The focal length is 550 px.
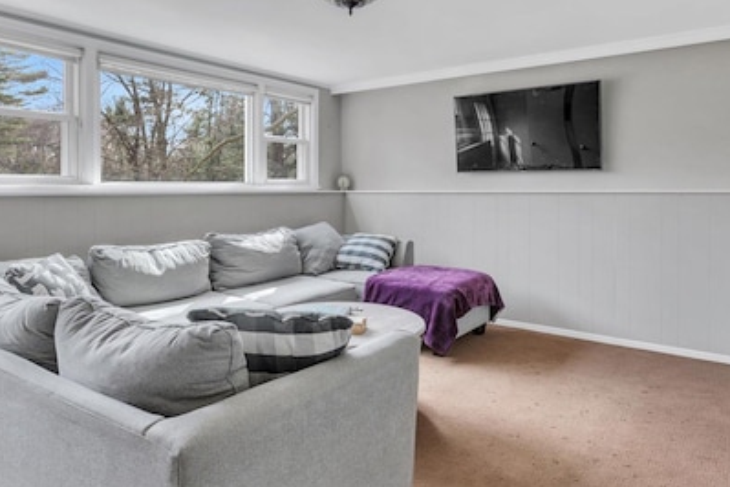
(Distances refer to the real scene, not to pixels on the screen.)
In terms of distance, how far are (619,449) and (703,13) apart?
2.52 metres

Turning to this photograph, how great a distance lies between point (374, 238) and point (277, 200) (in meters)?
0.90

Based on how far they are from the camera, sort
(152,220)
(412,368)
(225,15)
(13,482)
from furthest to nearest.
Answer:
1. (152,220)
2. (225,15)
3. (412,368)
4. (13,482)

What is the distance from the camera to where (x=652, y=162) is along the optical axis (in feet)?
13.0

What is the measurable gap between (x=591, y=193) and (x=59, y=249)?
141 inches

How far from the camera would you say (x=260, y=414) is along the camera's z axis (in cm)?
117

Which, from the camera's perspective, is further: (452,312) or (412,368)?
(452,312)

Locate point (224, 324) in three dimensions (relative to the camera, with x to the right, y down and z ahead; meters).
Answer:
(-0.33, 0.19, 1.28)

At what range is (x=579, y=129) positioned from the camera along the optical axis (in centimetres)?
412

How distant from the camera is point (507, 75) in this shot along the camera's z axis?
443 cm

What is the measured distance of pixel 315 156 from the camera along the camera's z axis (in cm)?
526

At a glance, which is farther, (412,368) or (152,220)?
(152,220)

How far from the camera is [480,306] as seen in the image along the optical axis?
407 centimetres

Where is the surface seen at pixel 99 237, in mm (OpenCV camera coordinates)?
(-1676, -45, 3390)

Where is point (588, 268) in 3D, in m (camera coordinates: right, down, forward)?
(1.63, 0.17, 4.13)

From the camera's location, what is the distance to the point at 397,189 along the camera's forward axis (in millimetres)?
5224

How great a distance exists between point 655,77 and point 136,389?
3968 mm

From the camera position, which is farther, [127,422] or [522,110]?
[522,110]

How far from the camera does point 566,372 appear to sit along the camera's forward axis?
3473 mm

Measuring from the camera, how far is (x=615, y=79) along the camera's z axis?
4.01 meters

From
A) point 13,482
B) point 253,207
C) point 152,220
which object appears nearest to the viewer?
point 13,482

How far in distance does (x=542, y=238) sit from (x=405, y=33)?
1.88 metres

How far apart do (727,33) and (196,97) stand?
3696 millimetres
